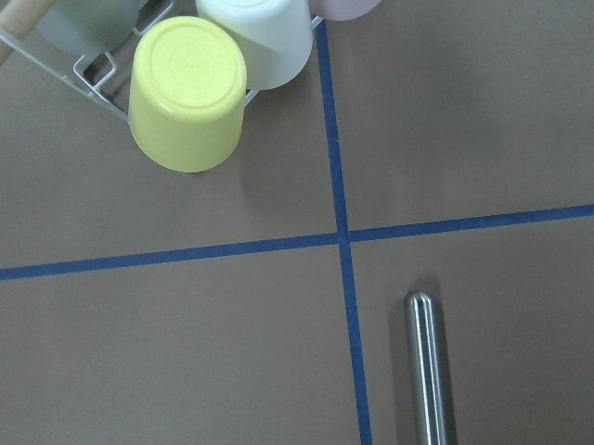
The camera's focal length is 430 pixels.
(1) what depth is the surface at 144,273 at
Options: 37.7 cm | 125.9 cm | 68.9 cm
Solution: 37.7 cm
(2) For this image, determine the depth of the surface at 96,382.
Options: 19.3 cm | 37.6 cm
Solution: 37.6 cm
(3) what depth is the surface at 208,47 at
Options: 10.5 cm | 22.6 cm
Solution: 22.6 cm
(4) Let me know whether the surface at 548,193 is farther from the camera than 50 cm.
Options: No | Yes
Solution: No
